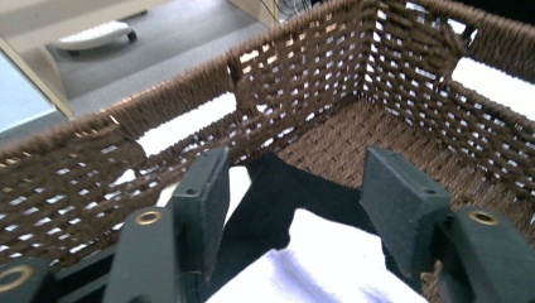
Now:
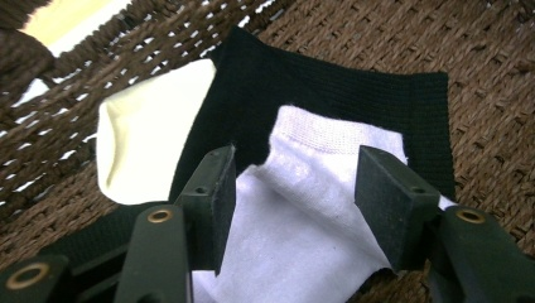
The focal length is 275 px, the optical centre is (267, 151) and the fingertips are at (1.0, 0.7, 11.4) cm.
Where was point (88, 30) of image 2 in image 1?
[171, 142]
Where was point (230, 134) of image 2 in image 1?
[259, 224]
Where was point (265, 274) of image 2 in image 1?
out of view
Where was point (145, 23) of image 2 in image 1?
[208, 141]
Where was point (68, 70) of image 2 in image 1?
[151, 165]
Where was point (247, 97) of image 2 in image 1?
[273, 200]
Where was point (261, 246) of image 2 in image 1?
out of view
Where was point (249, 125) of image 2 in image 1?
[273, 220]
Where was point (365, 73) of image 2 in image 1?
[355, 190]
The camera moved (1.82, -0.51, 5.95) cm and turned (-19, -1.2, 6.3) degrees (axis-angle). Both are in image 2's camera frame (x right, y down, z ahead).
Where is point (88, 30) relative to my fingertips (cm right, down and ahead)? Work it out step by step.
Same point in image 1: (171, 142)
Lens distortion: small
With the camera's turn undone = (171, 142) rotated by (19, 1.2, -6.3) degrees = (166, 58)
Parallax in x = 166 - 88 = 78 px
Pixels from centre = 166 - 267 = -101 px
Depth = (focal length × move right - pixels from centre × move ahead) / parallax = (275 × 1.82 - (-101) × 5.95) / 78 = (500.5 - (-600.95)) / 78 = 1101.45 / 78 = 14.1 cm
Right of the camera ≈ -9.3 cm
Down from the camera ≈ -6.3 cm
Offset = (right, down, depth) - fingertips = (-9.3, -6.3, 14.1) - (1.0, 0.7, 11.4) = (-10.3, -7.0, 2.7) cm
Between the fingers? no
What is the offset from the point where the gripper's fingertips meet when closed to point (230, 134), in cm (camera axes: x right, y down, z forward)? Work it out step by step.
Same point in image 1: (259, 224)
Lens distortion: small
With the camera's turn undone = (259, 224) rotated by (19, 1.2, -6.3) degrees = (268, 131)
Parallax in x = 268 - 230 = 38 px
Pixels from centre = 268 - 267 = 1 px
Depth = (focal length × move right - pixels from centre × move ahead) / parallax = (275 × 1.82 - 1 × 5.95) / 38 = (500.5 - 5.95) / 38 = 494.55 / 38 = 13.0 cm
Right of the camera = (x - centre x) × depth / focal length = (230 - 267) × 13.0 / 275 = -1.7 cm
Down from the camera = (y - centre y) × depth / focal length = (134 - 151) × 13.0 / 275 = -0.8 cm
Offset = (right, down, depth) - fingertips = (-1.7, -0.8, 13.0) - (1.0, 0.7, 11.4) = (-2.7, -1.5, 1.6) cm
Between the fingers? no
